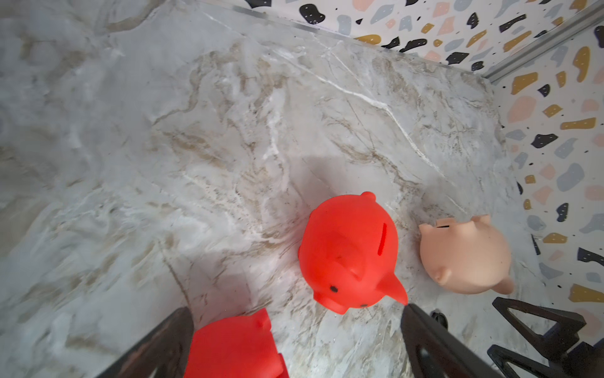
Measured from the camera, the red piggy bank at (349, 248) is 19 centimeters away.
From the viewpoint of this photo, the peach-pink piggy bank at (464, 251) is 28 centimeters away.
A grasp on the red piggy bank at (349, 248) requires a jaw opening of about 10 centimeters.
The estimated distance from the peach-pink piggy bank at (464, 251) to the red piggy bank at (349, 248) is 20 centimeters.
